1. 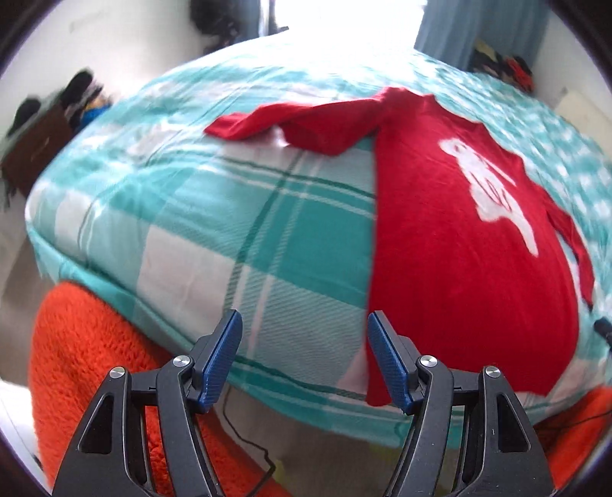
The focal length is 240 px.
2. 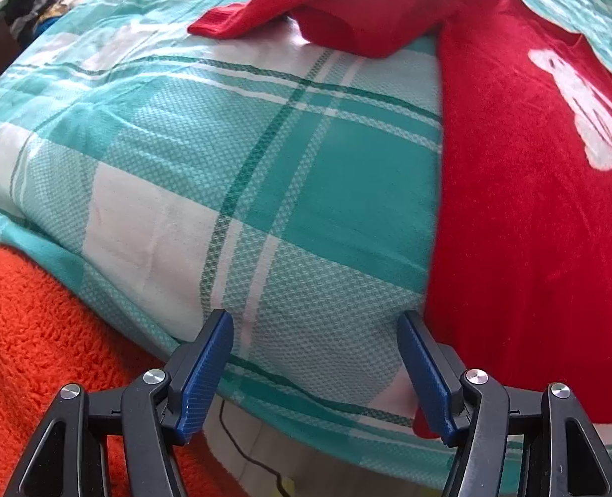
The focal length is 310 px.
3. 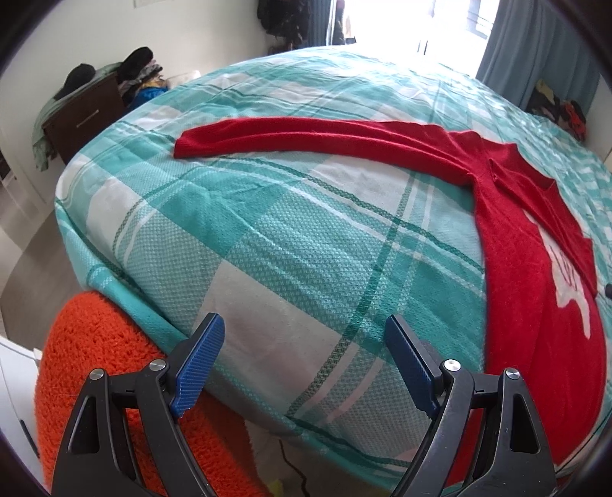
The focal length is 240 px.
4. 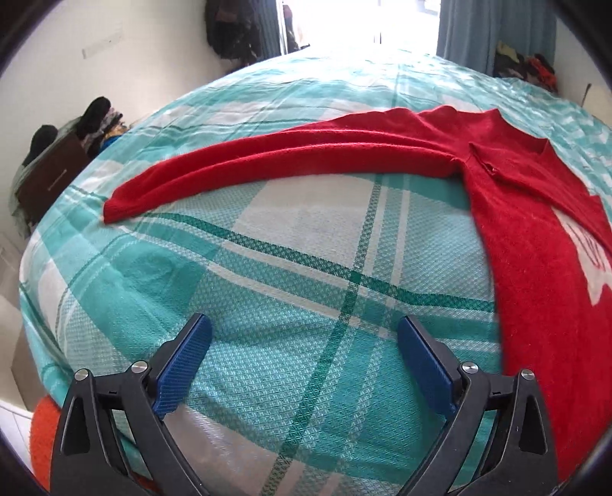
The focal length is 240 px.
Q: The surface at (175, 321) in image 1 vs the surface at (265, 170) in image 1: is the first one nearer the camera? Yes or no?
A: Yes
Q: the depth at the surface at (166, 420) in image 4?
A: ~68 millimeters
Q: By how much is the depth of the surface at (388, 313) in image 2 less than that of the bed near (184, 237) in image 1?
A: 35 millimeters
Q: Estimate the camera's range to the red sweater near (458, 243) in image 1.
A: ~167 millimeters
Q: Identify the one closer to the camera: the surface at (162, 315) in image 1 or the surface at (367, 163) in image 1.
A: The surface at (162, 315) in image 1
